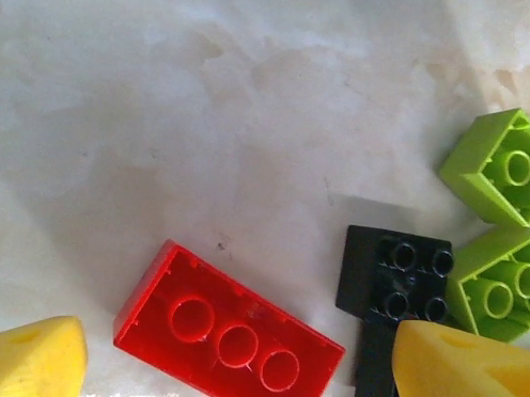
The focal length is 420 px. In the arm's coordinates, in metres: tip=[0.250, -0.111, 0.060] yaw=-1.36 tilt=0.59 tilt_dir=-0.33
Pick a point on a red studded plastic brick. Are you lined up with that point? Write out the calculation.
Red studded plastic brick: at (228, 346)
Going straight down, the gripper lands at: (203, 306)
Gap right in the picture ≈ 0.007 m
Gap up in the picture ≈ -0.013 m
Picture right, in the arm's axes = (cos(yaw), sin(yaw)) = (cos(-1.36), sin(-1.36)) = (0.209, -0.978)
Picture up, in the arm's axes = (-sin(yaw), cos(yaw)) = (0.978, 0.209)
Move = gap right × picture right + gap up × picture up = 0.007 × (0.209, -0.978) + (-0.013) × (0.978, 0.209) = (-0.011, -0.010) m
New position = tip + move = (0.250, -0.111) + (-0.011, -0.010) = (0.239, -0.121) m
Length of the move = √((-0.011)² + (-0.010)²) = 0.015 m
Lined up (within 0.02 m)? 0.015 < 0.02, so yes
